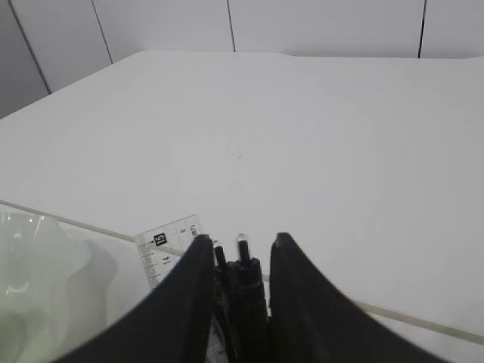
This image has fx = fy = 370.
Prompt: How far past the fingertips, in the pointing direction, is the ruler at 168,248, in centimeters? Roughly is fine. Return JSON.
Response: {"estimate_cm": 4}

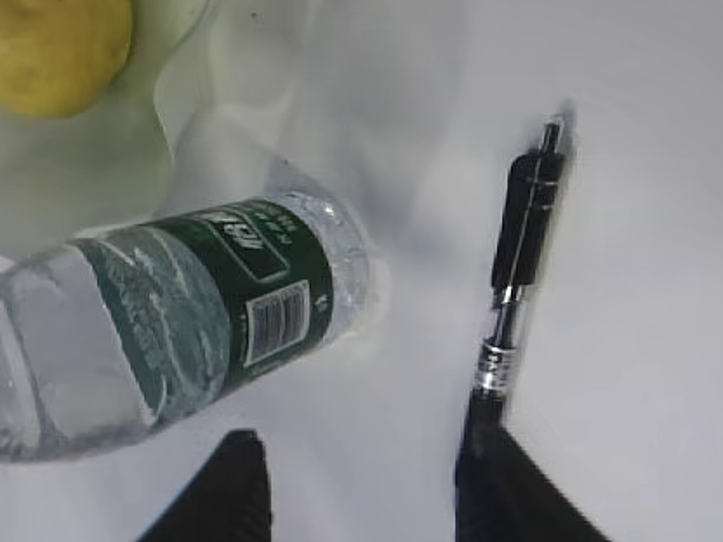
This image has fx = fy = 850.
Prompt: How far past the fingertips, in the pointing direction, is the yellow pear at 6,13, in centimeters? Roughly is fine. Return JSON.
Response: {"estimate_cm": 22}

